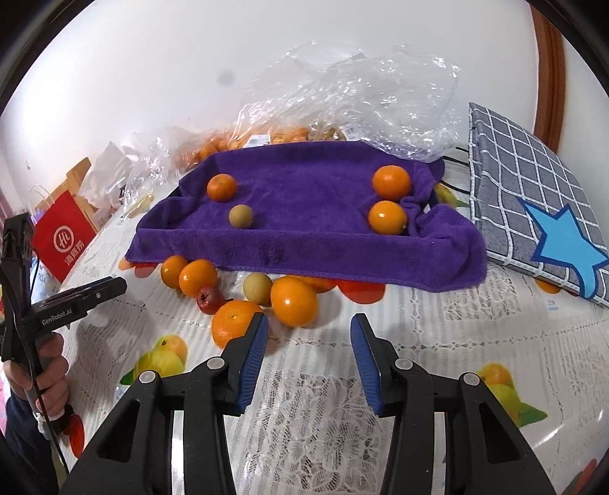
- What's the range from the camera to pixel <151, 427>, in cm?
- about 4 cm
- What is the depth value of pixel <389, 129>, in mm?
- about 292 mm
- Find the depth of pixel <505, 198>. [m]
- about 0.20 m
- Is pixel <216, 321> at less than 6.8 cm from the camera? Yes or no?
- no
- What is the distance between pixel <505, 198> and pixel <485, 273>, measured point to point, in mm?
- about 129 mm
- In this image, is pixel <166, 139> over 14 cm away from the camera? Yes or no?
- yes
